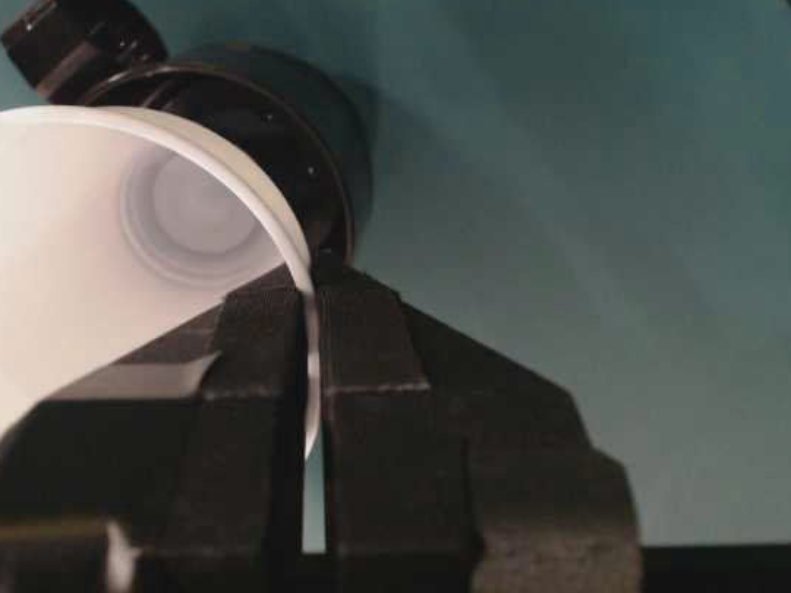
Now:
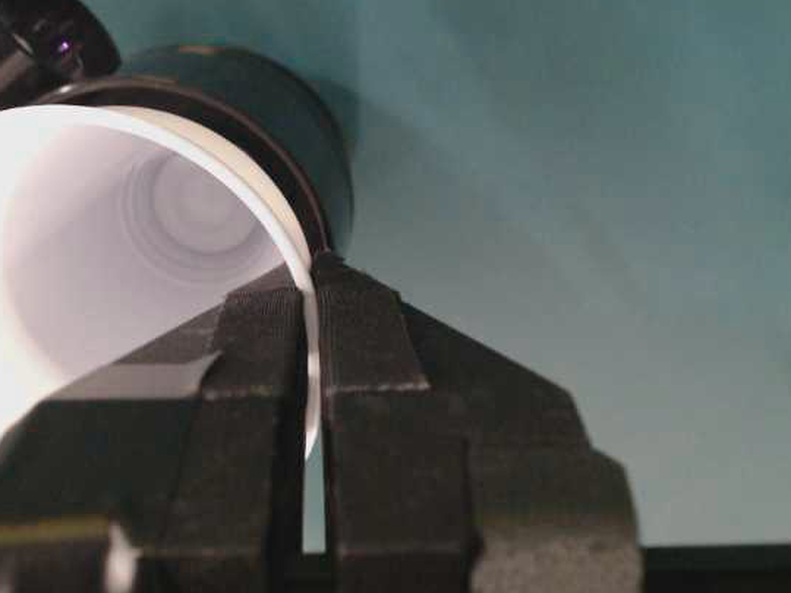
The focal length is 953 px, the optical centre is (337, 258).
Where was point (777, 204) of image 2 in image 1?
[757, 192]
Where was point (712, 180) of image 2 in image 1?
[698, 170]
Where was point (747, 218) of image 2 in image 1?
[731, 205]
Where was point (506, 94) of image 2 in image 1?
[511, 90]
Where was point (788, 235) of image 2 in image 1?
[768, 221]
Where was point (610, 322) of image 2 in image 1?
[606, 300]
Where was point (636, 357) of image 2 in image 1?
[630, 333]
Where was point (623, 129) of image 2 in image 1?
[617, 123]
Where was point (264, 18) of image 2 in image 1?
[295, 21]
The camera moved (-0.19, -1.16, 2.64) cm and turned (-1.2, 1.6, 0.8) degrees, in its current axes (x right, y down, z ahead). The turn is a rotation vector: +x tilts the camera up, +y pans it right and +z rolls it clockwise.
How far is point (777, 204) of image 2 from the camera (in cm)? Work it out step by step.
Match in image 1: (757, 192)
Lens distortion: small
Without the rotation = (757, 192) rotated by (1.2, -1.6, -0.8) degrees = (725, 167)
Shift in x = 725 - 777 = -52 px
Pixels from centre = 725 - 337 = 388 px
Depth = (focal length * move right - pixels from centre * move ahead) / shift = (953 * (-0.19) - 388 * 2.64) / (-52) = (-181.07 - 1024.32) / (-52) = -1205.39 / (-52) = 23.2 cm
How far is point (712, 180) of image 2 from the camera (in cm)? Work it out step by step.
Match in image 1: (698, 170)
Lens distortion: small
Without the rotation = (698, 170) rotated by (1.2, -1.6, -0.8) degrees = (667, 146)
Shift in x = 667 - 712 = -45 px
Pixels from centre = 667 - 337 = 330 px
Depth = (focal length * move right - pixels from centre * move ahead) / shift = (953 * (-0.19) - 330 * 2.64) / (-45) = (-181.07 - 871.2) / (-45) = -1052.27 / (-45) = 23.4 cm
